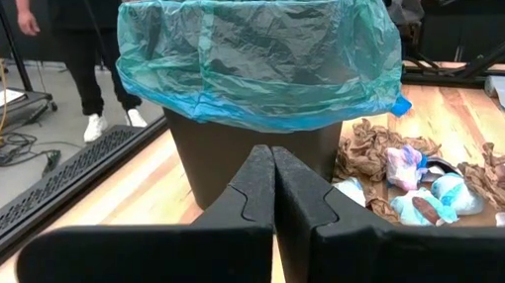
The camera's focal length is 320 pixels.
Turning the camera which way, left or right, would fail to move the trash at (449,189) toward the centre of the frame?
Left.
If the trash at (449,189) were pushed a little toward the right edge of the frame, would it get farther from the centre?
Yes.
